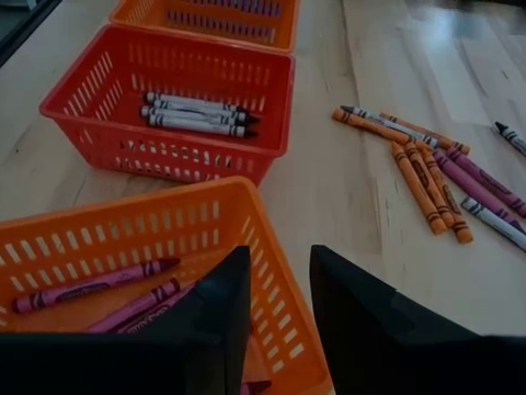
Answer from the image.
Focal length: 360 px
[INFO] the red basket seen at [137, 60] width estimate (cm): 15.2
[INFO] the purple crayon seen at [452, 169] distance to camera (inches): 11.7
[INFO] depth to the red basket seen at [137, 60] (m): 0.297
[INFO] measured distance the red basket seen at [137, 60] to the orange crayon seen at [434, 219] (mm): 266
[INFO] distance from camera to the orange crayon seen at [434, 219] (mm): 261
